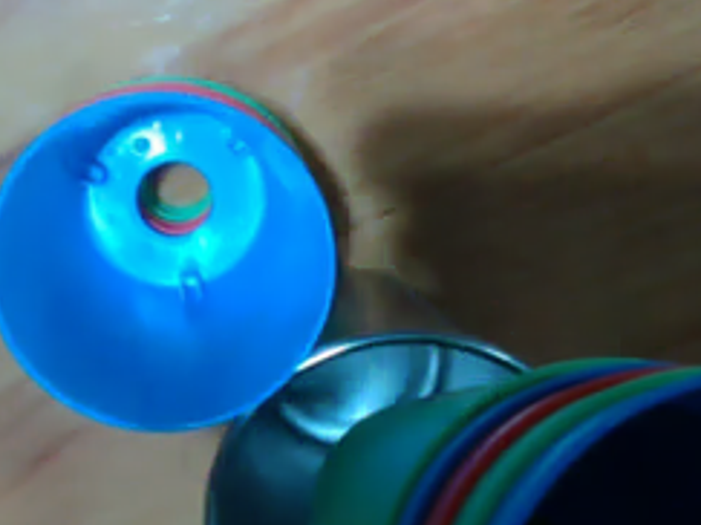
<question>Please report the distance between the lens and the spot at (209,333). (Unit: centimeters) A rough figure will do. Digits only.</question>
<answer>35</answer>
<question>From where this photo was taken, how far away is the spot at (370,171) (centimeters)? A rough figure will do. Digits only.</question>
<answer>42</answer>
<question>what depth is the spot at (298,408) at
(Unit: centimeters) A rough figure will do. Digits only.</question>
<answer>31</answer>
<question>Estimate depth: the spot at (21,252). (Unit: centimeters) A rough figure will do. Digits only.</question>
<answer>30</answer>
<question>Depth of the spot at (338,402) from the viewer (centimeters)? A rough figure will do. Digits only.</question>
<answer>31</answer>
